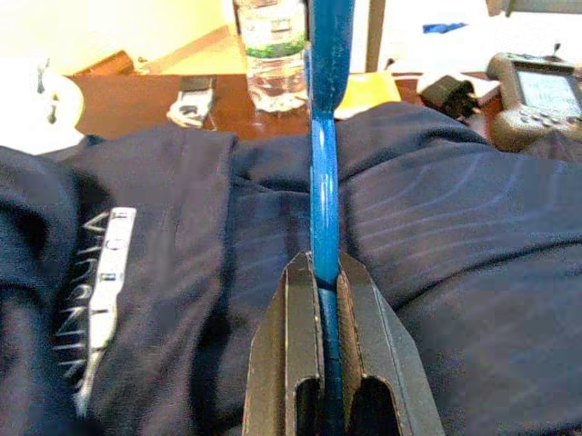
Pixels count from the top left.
Compute the depth of pixel <398, 263> in camera coordinates.

around 16.8cm

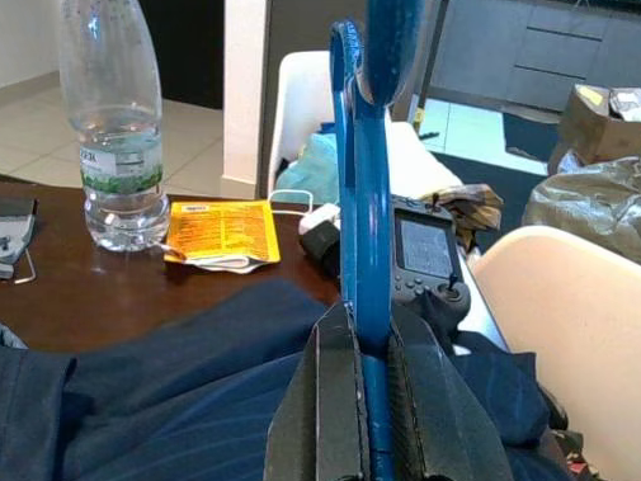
Compute the depth of pixel <613, 287> in camera coordinates.

around 57.1cm

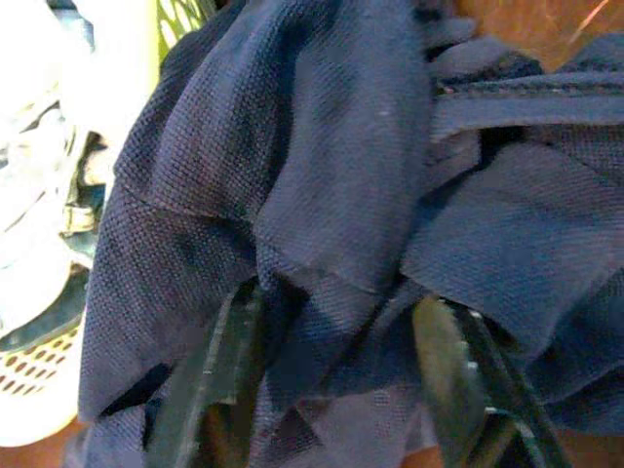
Compute the depth of pixel <514, 205> in camera coordinates.

around 8.8cm

